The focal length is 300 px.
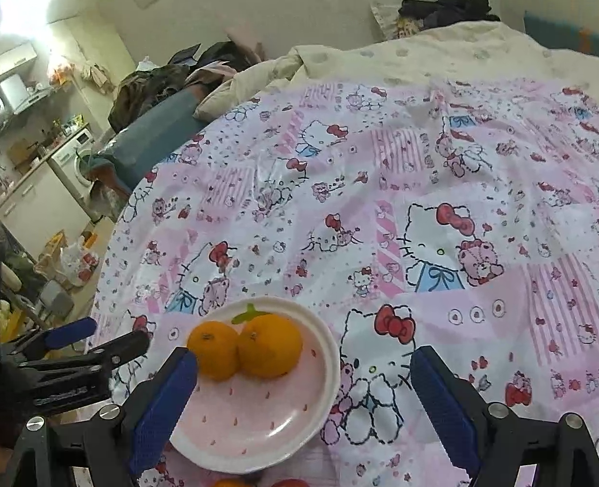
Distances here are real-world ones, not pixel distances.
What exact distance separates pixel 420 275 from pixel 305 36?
55.97 inches

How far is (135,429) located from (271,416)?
0.221 metres

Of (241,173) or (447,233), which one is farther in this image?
(241,173)

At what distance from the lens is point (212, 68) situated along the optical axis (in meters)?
0.837

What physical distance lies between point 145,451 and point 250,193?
1.631 feet

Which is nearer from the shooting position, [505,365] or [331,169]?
[505,365]

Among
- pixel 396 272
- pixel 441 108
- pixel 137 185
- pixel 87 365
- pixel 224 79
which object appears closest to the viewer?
pixel 87 365

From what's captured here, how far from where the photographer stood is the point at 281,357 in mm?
259

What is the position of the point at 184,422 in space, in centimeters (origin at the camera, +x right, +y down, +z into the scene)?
(-12.0, 18.1, 25.0)

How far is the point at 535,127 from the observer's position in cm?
38.1

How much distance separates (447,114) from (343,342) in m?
0.409

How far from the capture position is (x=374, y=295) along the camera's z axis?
29.7 centimetres

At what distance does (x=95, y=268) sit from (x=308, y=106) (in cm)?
180.6

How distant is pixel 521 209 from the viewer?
266 millimetres

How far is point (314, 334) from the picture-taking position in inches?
11.22

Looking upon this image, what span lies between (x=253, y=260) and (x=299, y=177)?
6.87 inches

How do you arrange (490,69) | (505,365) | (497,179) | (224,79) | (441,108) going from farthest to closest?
(224,79) → (490,69) → (441,108) → (497,179) → (505,365)

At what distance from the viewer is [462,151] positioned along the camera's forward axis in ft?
1.241

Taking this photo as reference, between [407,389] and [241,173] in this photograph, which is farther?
[241,173]

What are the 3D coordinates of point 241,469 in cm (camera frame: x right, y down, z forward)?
(-4.9, 18.3, 18.9)

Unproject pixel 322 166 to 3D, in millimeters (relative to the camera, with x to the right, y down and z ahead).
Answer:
(38, -129, 488)

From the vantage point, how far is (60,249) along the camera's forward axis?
1591 millimetres

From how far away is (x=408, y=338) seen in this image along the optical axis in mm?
245
